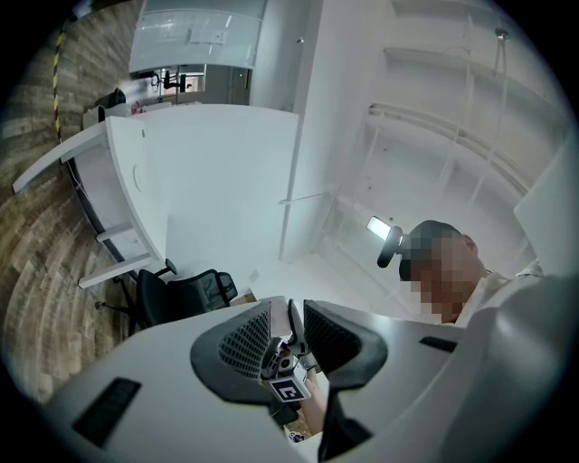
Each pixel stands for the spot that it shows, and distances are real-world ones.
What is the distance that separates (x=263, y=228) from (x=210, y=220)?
738 millimetres

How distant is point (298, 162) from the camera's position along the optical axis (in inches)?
59.81

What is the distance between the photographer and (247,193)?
1441 mm

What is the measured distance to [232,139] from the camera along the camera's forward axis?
1.025 meters

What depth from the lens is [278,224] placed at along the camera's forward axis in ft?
6.651

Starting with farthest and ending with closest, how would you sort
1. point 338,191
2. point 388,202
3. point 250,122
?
point 338,191 → point 388,202 → point 250,122

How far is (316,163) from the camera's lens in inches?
66.32

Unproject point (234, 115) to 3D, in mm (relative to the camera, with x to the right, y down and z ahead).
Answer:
(-464, -982, 901)

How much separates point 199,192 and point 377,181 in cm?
244.5

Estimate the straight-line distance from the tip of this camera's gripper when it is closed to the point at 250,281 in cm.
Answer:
248.7

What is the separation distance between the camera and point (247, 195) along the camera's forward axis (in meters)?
1.456

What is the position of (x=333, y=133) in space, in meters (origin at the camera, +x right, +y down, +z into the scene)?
(0.575, -1.296, 1.532)

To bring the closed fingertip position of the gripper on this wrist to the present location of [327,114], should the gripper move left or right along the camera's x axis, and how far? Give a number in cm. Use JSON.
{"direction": "right", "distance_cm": 44.8}

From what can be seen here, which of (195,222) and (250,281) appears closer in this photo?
(195,222)

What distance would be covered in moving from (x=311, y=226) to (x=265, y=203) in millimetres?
1109

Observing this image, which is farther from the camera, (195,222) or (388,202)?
(388,202)

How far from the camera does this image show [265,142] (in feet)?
3.974

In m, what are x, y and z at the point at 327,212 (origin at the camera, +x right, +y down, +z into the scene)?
(0.694, -0.359, 2.478)

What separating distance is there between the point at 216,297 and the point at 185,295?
0.346 m

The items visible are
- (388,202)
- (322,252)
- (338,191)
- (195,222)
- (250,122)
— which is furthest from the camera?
(322,252)

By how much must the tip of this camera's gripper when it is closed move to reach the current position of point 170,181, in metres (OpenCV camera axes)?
(-1.016, -0.477, 0.790)

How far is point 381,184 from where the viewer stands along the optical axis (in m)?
1.891

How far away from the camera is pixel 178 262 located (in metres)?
1.350

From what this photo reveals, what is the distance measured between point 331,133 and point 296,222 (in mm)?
1386

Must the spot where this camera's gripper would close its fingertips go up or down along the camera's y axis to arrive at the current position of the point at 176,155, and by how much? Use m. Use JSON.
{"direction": "up", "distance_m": 0.666}

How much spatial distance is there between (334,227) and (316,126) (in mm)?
1860
